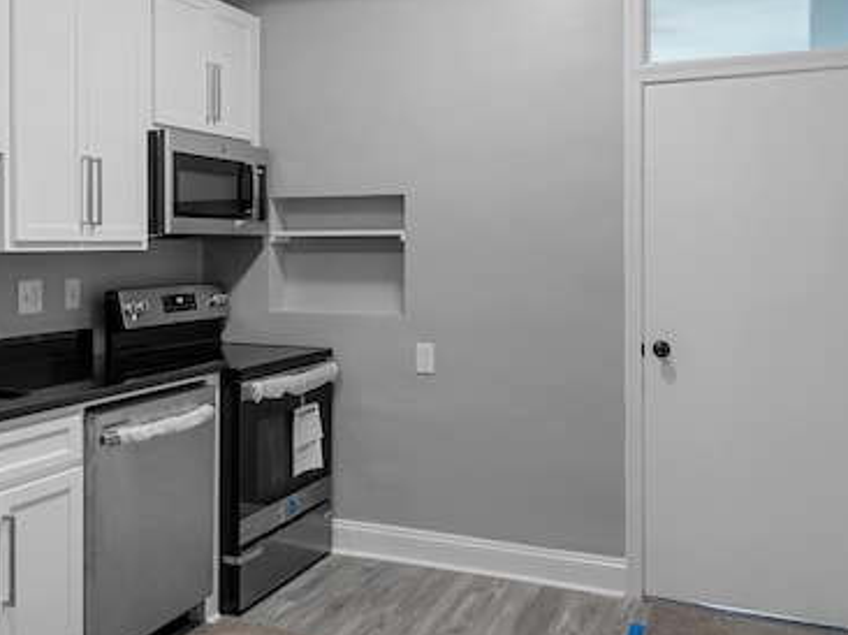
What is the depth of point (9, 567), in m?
2.533
